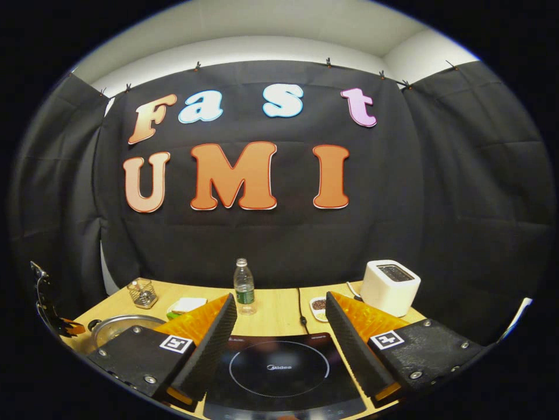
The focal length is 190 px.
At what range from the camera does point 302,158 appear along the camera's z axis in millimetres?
723

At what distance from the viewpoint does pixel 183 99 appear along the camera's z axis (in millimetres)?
700

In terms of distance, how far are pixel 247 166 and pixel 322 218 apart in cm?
37.2

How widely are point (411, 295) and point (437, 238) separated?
0.48 m

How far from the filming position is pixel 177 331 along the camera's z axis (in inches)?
2.56

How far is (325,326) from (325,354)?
0.14m

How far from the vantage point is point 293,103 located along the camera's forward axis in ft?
2.32

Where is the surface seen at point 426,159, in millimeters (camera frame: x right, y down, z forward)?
(709, -299, 697)

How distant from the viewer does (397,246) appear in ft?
2.46

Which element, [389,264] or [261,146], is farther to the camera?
[261,146]

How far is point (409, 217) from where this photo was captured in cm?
74.3

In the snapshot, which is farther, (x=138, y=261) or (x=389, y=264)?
(x=138, y=261)

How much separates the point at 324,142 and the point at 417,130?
545 mm

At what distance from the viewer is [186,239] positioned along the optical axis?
745mm

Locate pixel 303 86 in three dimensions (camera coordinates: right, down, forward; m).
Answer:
(0.115, -0.651, 0.704)

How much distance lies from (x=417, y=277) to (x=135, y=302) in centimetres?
97.7

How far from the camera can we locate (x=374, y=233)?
74.6 cm

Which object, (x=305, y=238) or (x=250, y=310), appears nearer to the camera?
(x=250, y=310)

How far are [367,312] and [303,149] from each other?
720 millimetres

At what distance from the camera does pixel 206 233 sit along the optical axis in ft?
2.44

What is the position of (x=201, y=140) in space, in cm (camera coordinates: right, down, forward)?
(-32.4, -34.2, 71.5)
